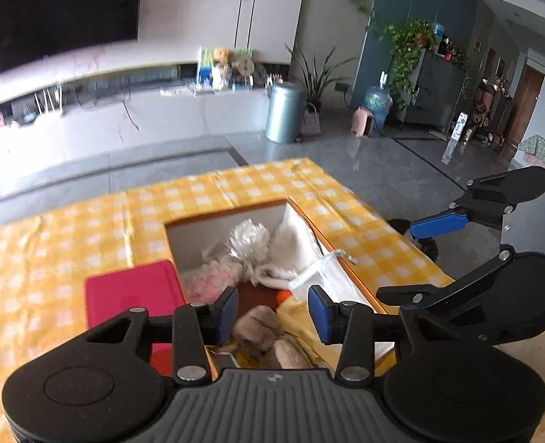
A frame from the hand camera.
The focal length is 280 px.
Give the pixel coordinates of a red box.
132,294
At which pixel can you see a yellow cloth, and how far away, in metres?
295,315, 0.34 meters
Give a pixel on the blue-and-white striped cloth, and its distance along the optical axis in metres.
I can't answer that: there isn't a blue-and-white striped cloth in the photo.
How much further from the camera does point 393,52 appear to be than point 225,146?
0.50 meters
